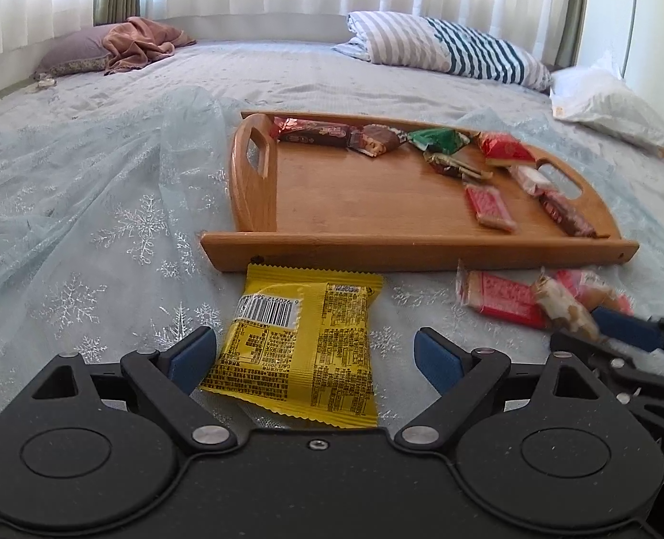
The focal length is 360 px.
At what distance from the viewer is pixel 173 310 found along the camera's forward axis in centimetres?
17.6

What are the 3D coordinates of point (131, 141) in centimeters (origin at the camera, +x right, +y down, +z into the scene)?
(-21.4, -13.4, 32.0)

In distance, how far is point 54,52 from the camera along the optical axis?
2.568 ft

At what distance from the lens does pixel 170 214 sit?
240 millimetres

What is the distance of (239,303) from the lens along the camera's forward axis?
176mm

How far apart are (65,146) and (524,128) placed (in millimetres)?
682

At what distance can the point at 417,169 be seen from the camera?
336 mm

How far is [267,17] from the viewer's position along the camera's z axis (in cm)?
134.0

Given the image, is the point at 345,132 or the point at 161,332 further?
the point at 345,132

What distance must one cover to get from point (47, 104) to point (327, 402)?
0.814m

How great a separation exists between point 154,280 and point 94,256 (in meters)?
0.053

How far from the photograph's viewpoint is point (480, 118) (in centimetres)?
49.5

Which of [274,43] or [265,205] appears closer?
[265,205]

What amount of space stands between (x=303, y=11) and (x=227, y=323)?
5.506 ft

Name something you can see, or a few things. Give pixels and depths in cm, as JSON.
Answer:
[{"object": "pale snowflake cover", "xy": [105, 231], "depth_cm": 21.5}, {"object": "beige wrapped snack", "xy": [564, 310], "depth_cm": 18.2}, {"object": "yellow packet", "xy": [306, 341], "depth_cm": 15.8}, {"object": "wooden tray", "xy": [416, 247], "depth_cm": 21.2}, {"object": "red wafer pack", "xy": [502, 298], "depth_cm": 20.2}]

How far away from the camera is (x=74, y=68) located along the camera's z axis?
31.21 inches

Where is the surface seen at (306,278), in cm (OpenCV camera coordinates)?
(-1.4, 0.5, 19.4)

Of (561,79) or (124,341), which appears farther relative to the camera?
(561,79)
